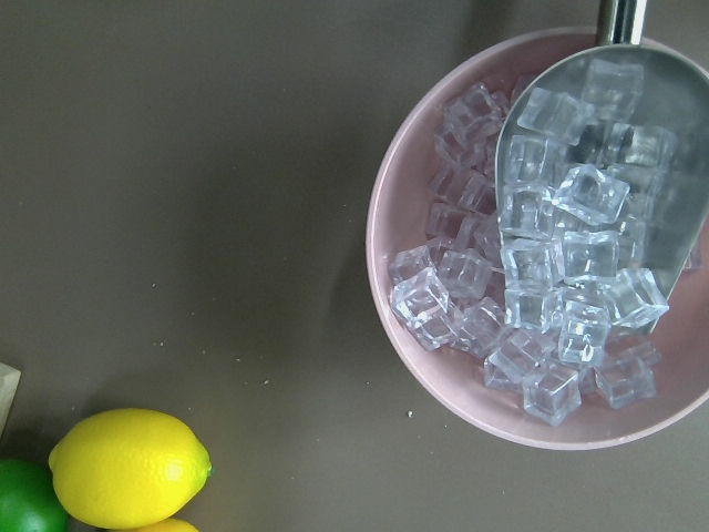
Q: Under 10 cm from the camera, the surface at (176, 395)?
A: no
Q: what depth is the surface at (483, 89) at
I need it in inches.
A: I'd say 10.6 in.
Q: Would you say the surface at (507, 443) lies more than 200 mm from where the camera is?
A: yes
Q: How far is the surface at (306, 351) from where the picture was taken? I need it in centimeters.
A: It's 34.5 cm away.
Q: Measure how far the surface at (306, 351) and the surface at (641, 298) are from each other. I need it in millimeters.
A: 202 mm
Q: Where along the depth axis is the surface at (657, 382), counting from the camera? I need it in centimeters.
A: I'd say 27.1 cm.
